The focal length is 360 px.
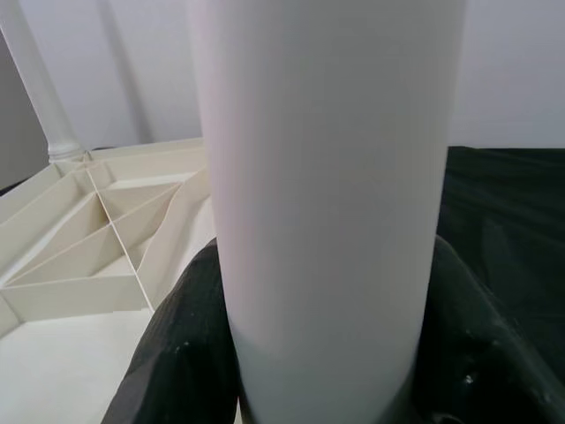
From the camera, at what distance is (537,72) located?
475 millimetres

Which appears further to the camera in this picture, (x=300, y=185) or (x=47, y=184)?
(x=47, y=184)

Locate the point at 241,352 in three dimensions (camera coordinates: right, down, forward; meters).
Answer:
(-0.007, 0.025, 0.061)

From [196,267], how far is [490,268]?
0.351 metres

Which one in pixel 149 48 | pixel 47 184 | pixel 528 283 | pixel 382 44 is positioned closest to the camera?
pixel 382 44

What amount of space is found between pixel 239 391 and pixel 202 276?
0.022 meters

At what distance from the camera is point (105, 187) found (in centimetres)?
47.2

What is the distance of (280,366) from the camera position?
5.7 cm

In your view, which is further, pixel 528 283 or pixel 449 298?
pixel 528 283

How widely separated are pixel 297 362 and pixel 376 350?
0.013 meters

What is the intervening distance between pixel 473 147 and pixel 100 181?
1.785ft

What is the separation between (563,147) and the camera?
1.651 ft

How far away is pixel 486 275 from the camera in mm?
333

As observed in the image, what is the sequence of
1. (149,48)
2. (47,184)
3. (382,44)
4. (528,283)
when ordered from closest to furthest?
(382,44)
(528,283)
(47,184)
(149,48)

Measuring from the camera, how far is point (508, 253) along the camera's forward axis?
357 millimetres

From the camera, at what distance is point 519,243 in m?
0.367

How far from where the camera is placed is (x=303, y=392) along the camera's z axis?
5.7cm

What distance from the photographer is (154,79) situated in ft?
1.939

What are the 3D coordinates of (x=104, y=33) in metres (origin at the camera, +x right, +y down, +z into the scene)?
(-0.281, -0.274, 0.560)

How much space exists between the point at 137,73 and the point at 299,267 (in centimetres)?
63.0

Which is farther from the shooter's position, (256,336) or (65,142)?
(65,142)

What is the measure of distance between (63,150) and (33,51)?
121mm

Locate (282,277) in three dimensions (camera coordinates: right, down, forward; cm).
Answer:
(0.0, 1.0, 5.3)
